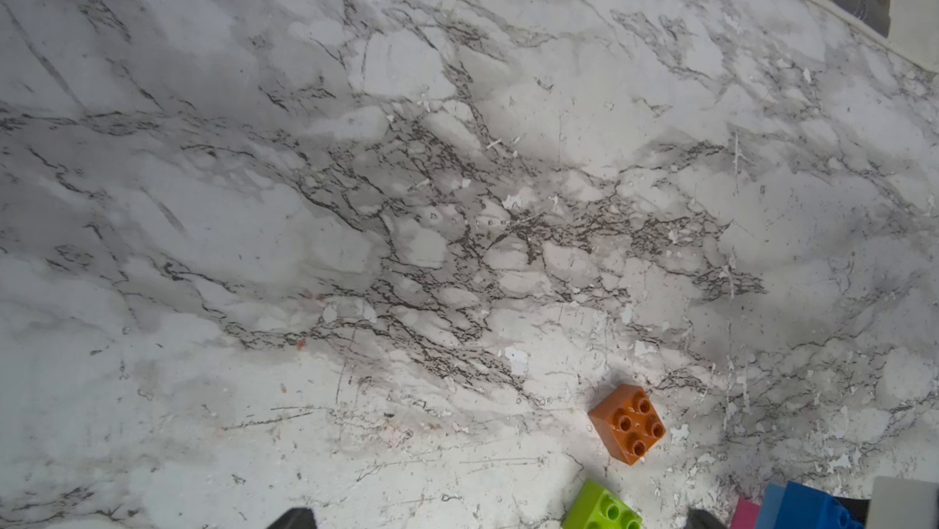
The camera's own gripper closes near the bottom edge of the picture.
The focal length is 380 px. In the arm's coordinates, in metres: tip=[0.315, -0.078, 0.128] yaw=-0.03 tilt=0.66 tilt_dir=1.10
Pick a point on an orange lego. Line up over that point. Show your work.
Orange lego: pixel (624, 418)
Going straight down, the gripper lands at: (426, 437)
Gap right in the picture ≈ 0.110 m
Gap up in the picture ≈ 0.008 m
Picture right, in the arm's axes = (cos(yaw), sin(yaw)) = (cos(-0.03), sin(-0.03)) = (1.000, -0.030)
Picture up, in the arm's axes = (-sin(yaw), cos(yaw)) = (0.030, 1.000)
Move = gap right × picture right + gap up × picture up = 0.110 × (1.000, -0.030) + 0.008 × (0.030, 1.000) = (0.110, 0.005) m
New position = tip + move = (0.315, -0.078) + (0.110, 0.005) = (0.425, -0.073) m
Length of the move = √(0.110² + 0.005²) = 0.110 m
Already lined up (within 0.02 m)? 0.110 ≥ 0.02, so no
